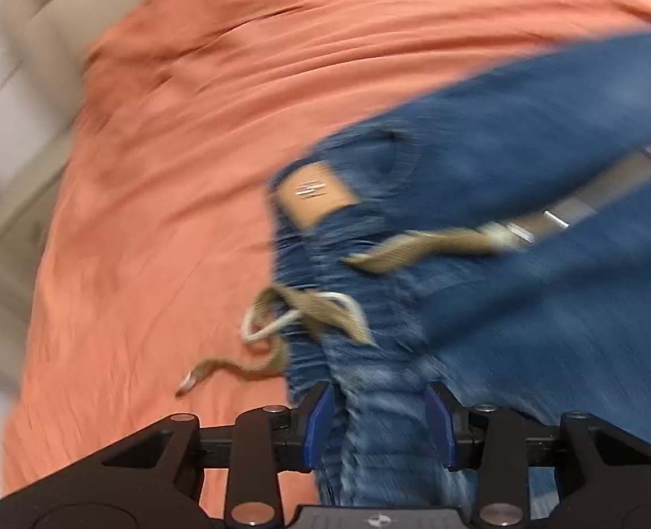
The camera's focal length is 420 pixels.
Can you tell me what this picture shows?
A black two-jawed gripper reaches over a blue denim garment with a tan cord at its waist, spread out on rumpled orange fabric.
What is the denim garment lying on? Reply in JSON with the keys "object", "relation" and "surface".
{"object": "denim garment", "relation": "on", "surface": "bedsheet"}
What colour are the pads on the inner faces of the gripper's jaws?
The pads on the gripper's jaws are blue.
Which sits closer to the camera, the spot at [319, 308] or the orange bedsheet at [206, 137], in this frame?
the spot at [319, 308]
